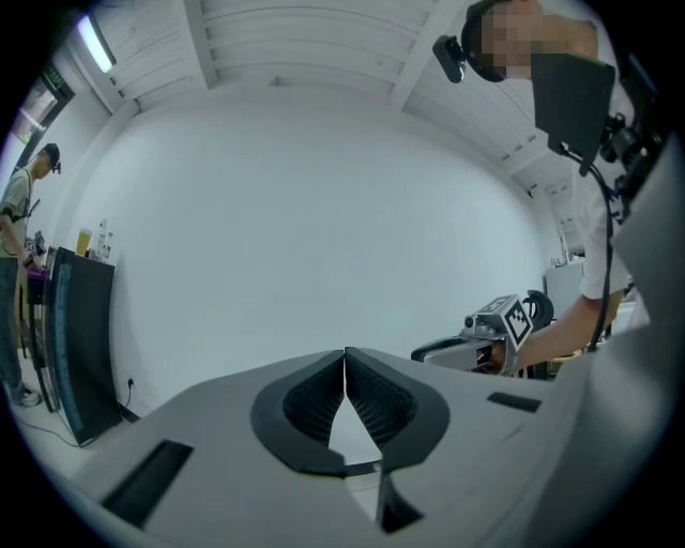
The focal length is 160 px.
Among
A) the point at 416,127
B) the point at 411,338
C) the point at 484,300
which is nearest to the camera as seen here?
the point at 411,338

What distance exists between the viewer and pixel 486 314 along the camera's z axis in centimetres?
21.3

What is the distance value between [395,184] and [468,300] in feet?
2.752

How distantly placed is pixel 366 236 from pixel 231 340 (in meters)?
0.780

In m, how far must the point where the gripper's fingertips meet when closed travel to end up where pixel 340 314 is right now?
0.596

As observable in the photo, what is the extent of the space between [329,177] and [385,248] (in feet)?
1.586

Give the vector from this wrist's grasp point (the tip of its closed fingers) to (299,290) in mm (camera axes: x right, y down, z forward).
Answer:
(-203, 30, 560)

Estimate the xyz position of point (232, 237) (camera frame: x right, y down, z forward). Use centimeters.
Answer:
(-51.2, -15.6, 64.4)

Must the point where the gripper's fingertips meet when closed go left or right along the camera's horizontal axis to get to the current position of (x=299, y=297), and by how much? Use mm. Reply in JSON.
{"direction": "left", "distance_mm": 202}

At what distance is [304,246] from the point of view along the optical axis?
703 millimetres

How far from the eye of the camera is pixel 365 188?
0.819 meters

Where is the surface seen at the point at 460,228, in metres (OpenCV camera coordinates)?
(0.778, -0.287, 0.933)

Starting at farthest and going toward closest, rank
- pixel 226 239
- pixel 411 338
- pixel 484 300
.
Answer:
pixel 484 300, pixel 411 338, pixel 226 239

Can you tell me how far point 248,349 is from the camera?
0.582 metres

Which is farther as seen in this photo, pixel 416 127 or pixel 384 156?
pixel 416 127

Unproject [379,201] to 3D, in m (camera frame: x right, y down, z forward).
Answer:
(0.186, -0.375, 0.824)

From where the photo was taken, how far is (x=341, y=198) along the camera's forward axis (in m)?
0.780

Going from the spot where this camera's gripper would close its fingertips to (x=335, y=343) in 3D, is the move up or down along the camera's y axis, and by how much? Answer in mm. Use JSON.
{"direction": "down", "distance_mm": 259}

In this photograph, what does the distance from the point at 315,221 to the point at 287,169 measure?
0.344 m

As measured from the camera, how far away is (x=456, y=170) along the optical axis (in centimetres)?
104.3

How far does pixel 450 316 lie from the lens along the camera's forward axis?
2.653ft

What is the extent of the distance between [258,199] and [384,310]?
2.654 feet

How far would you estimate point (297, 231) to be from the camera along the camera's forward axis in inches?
27.83

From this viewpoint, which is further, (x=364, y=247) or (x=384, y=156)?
(x=384, y=156)

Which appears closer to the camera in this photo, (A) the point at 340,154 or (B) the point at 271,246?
(B) the point at 271,246

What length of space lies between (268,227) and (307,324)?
470mm

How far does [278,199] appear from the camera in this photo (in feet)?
2.338
